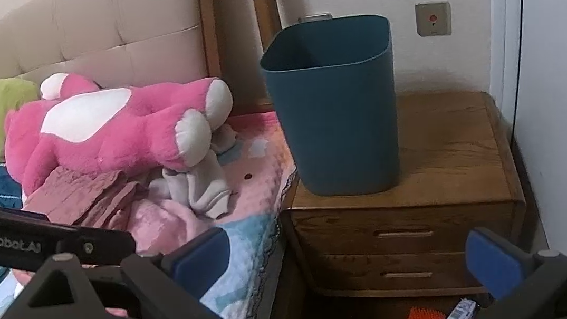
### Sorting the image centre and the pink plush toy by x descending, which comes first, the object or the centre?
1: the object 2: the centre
2

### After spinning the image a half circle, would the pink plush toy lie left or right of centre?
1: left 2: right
2

